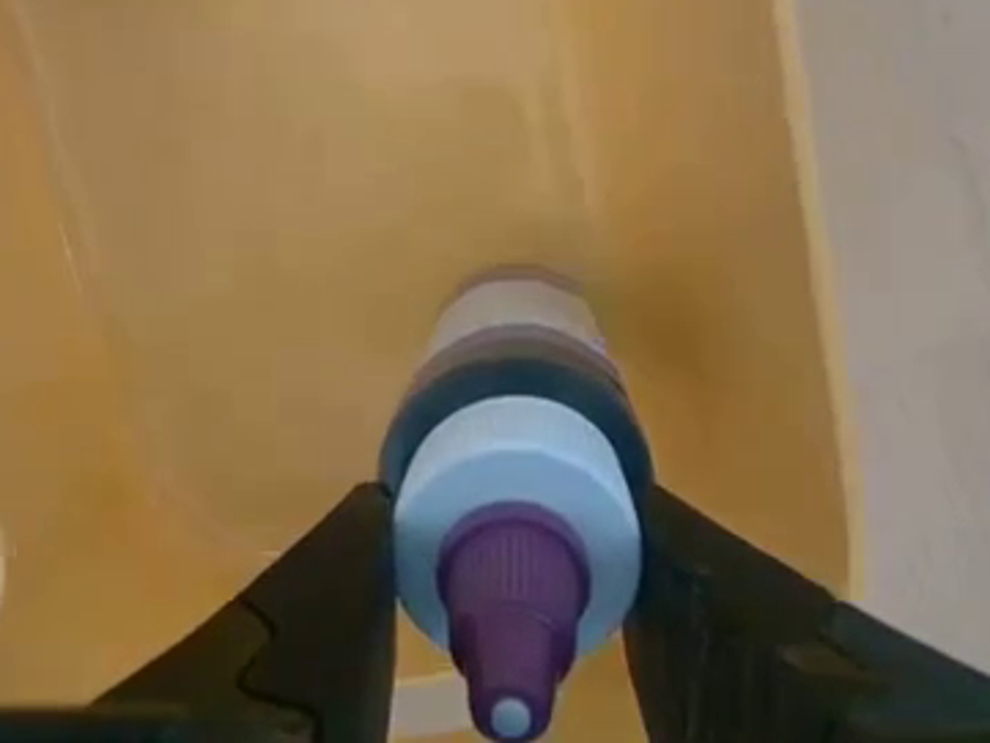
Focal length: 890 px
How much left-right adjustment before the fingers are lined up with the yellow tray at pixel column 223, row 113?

From here, 4.9 cm left.

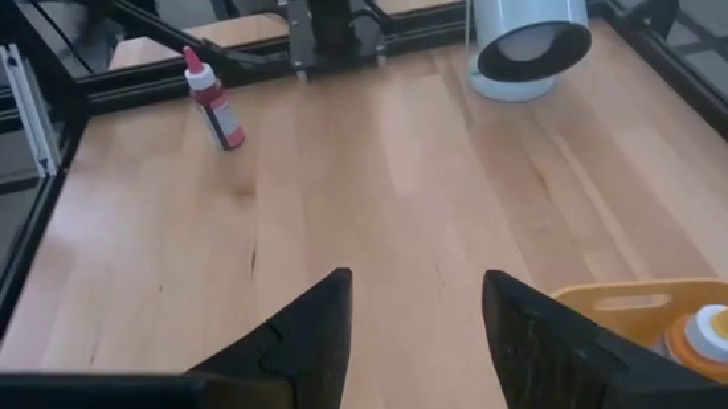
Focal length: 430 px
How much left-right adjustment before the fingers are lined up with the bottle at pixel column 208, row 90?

From here, 18.8 cm left.

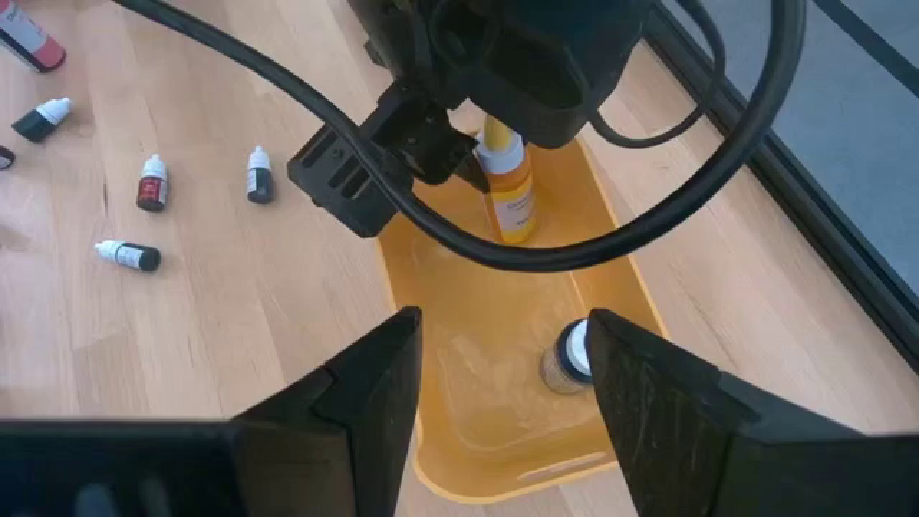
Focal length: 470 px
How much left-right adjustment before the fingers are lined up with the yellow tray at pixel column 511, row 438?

From here, 2.4 cm right.

